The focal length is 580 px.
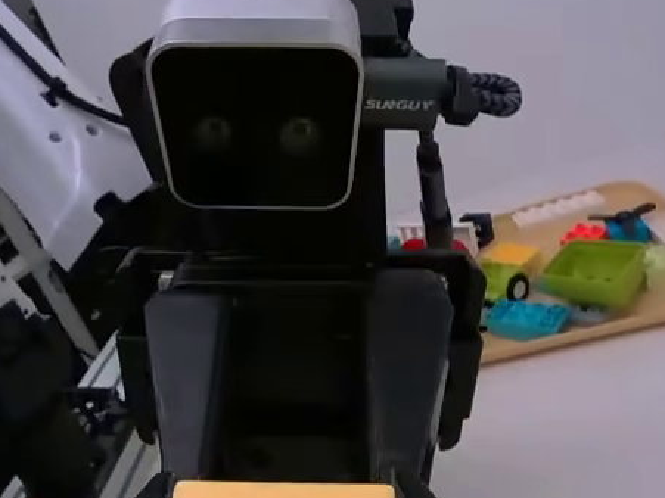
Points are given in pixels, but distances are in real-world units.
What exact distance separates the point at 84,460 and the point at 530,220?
533 mm

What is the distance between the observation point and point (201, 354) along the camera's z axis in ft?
0.415

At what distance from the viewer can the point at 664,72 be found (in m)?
0.761

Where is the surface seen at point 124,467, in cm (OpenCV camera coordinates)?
(-18.7, 19.7, 49.3)

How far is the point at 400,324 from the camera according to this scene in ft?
0.447

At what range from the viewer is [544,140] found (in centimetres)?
79.4

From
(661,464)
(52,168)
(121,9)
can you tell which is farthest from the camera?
(121,9)

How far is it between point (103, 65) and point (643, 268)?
2.155 feet

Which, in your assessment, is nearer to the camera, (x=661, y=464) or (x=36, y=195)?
(x=36, y=195)

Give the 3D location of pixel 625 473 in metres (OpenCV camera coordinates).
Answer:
(0.182, 0.140, 0.364)

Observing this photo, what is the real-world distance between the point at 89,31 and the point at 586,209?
0.636 meters

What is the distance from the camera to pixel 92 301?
0.258 meters

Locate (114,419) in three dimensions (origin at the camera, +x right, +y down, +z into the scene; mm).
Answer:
(-207, 161, 522)

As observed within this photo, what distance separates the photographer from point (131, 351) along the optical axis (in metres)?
0.164

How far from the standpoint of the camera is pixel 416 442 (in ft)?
0.373

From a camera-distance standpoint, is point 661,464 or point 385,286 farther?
point 661,464

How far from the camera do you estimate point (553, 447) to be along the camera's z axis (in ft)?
1.309

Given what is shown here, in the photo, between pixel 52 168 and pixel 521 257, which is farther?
pixel 521 257

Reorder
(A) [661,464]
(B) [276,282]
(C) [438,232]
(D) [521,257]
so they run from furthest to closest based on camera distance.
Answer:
(D) [521,257] → (A) [661,464] → (C) [438,232] → (B) [276,282]

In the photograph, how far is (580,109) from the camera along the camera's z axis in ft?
2.550

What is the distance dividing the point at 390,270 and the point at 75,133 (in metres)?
0.178

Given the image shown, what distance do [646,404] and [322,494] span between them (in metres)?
0.401

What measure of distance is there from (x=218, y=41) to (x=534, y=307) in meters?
0.453
